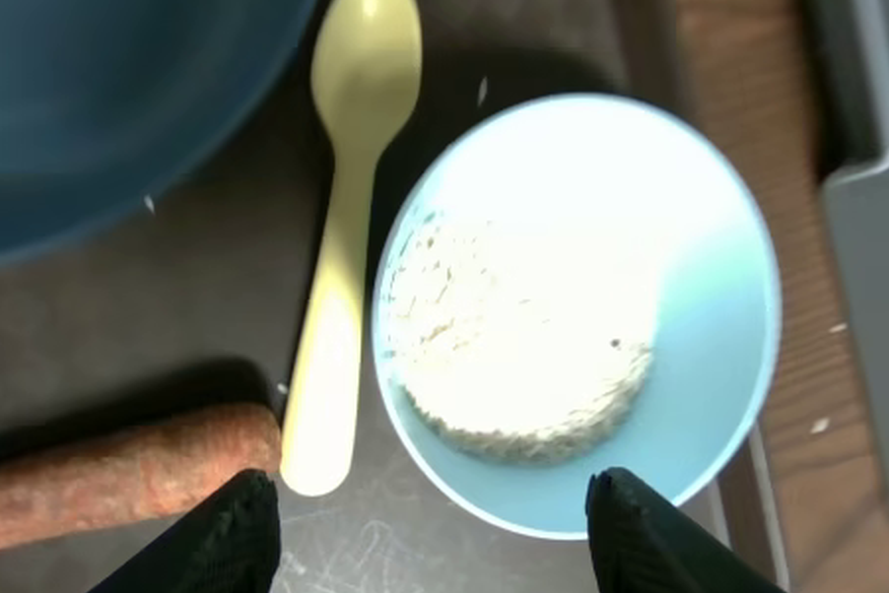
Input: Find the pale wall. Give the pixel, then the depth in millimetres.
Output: I can't find the pale wall in this picture.
Input: is there a white-and-light-blue bowl here
Output: Yes.
Input: Find the dark blue dish. Give the pixel, then the depth in millimetres.
Output: (10, 79), 180 millimetres
Input: Point to the pale yellow spoon.
Output: (345, 217)
